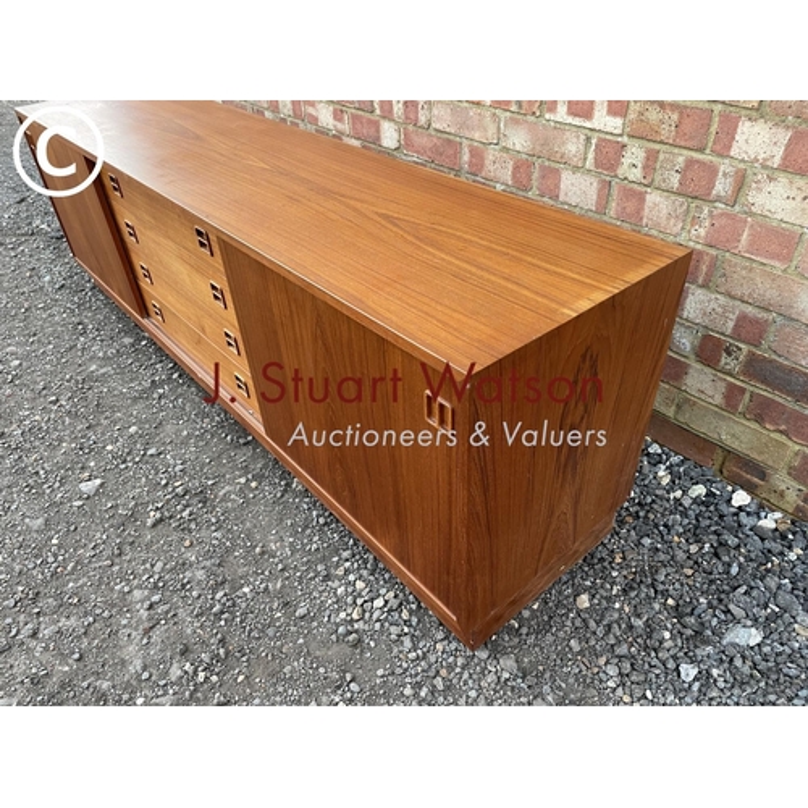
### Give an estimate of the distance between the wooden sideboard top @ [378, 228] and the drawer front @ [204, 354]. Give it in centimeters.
roughly 82.4 centimeters

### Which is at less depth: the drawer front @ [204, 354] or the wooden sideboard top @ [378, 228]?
Closer: the wooden sideboard top

